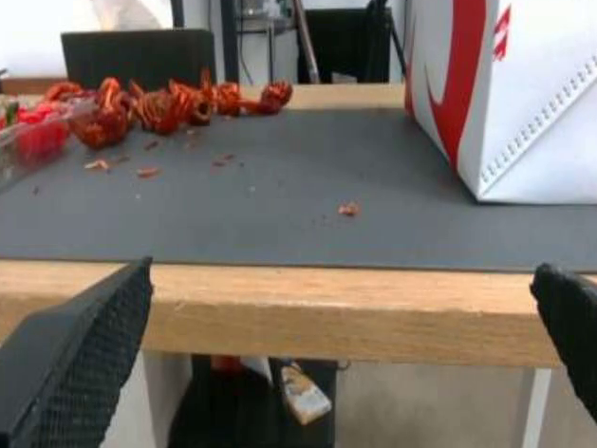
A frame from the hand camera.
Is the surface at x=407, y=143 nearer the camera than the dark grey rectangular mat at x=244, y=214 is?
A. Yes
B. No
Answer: B
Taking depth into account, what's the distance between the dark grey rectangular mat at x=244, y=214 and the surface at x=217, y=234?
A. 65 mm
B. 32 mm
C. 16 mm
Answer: B
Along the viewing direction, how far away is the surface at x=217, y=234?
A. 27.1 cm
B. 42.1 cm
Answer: A
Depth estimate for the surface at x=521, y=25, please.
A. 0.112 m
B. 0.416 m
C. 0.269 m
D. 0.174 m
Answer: C
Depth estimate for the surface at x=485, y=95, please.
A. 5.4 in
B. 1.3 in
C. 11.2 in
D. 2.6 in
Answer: C
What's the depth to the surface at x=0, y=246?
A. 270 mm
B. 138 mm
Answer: A
